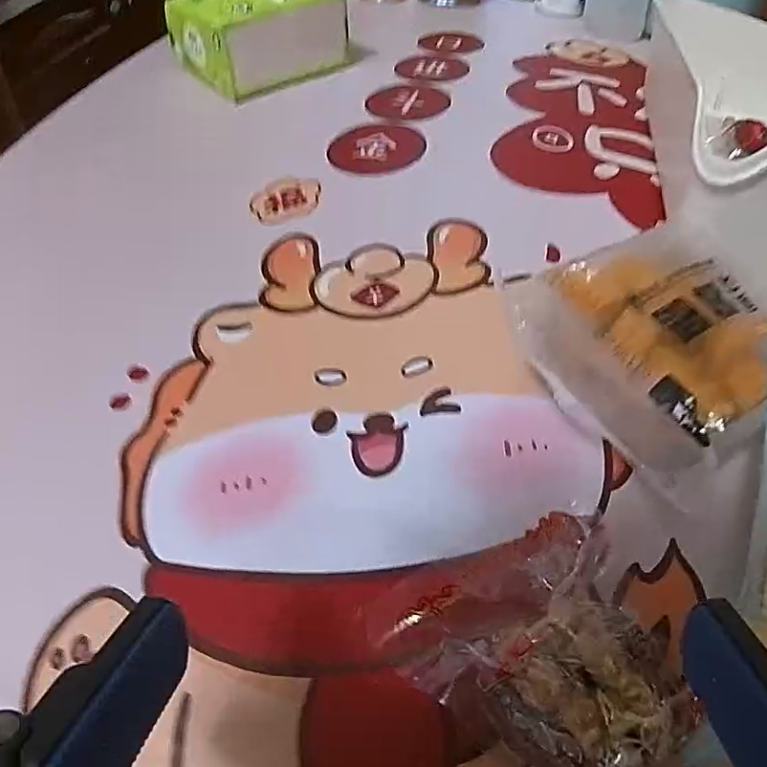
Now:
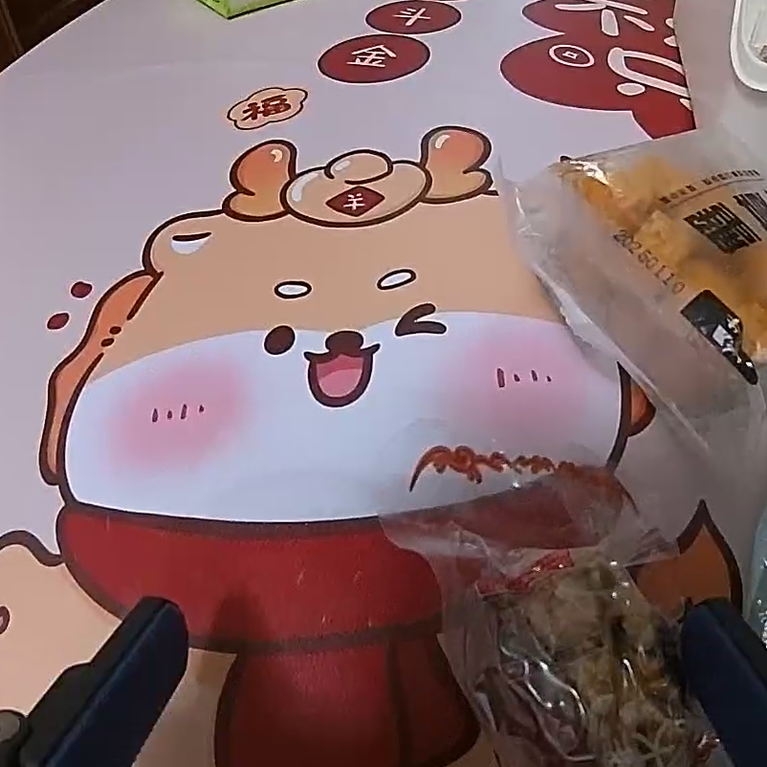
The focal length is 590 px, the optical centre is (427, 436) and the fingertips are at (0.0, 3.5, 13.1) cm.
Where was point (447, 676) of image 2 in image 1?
[478, 685]
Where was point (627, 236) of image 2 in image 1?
[604, 331]
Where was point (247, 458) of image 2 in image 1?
[307, 520]
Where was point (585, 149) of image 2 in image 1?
[568, 237]
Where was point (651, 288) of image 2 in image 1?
[624, 373]
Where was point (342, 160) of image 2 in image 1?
[360, 254]
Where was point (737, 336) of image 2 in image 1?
[693, 410]
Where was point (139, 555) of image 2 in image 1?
[220, 603]
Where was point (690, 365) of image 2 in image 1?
[657, 433]
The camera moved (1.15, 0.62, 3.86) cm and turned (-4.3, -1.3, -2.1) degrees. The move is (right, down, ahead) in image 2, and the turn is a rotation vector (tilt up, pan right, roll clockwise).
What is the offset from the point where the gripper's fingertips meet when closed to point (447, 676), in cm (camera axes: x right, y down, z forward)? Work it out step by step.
In image 1: (478, 685)
Lens distortion: too large to triangulate
Depth ≈ 12.3 cm
Right of the camera ≈ 0.5 cm
Down from the camera ≈ 5.3 cm
Offset = (right, down, depth) - fingertips = (0.5, 5.3, 12.3) - (0.0, 3.5, 13.1) = (0.5, 1.8, -0.8) cm
Between the fingers? maybe
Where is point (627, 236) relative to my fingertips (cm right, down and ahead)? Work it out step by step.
In image 1: (604, 331)
Lens distortion: too large to triangulate
Depth ≈ 13.5 cm
Right of the camera ≈ 5.0 cm
Down from the camera ≈ -5.0 cm
Offset = (right, down, depth) - fingertips = (5.0, -5.0, 13.5) - (0.0, 3.5, 13.1) = (5.0, -8.5, 0.4) cm
Between the fingers? no
